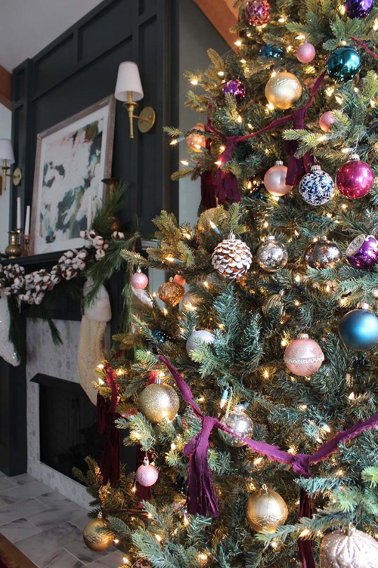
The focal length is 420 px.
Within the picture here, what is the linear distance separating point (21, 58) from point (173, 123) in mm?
1717

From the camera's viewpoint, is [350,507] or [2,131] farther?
[2,131]

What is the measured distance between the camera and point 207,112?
1.22 m

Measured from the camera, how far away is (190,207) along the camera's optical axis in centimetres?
211

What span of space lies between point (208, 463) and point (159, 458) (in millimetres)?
334

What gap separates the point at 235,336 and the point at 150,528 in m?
0.46

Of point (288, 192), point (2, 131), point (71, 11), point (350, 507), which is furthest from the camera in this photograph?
point (2, 131)

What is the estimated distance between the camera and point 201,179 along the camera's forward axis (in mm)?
1329

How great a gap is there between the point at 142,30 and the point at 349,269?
1.91 meters

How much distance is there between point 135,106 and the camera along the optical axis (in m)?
2.04

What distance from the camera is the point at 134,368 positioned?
101cm

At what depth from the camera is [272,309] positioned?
0.97 meters

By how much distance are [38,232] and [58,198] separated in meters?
0.32

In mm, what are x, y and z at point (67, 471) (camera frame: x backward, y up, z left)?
(-2553, -1151, 749)

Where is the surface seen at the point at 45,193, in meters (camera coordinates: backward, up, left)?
(-2.76, 0.60, 0.95)

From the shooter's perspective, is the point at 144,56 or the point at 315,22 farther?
the point at 144,56

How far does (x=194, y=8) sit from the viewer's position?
215 cm

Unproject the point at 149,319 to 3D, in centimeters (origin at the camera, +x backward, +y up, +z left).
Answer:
(-120, -10, 11)

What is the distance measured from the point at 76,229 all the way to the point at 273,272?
168cm

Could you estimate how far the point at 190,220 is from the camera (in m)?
2.15

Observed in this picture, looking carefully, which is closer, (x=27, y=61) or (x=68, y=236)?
(x=68, y=236)

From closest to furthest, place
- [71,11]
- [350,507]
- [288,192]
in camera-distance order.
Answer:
[350,507], [288,192], [71,11]

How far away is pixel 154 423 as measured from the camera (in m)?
0.98
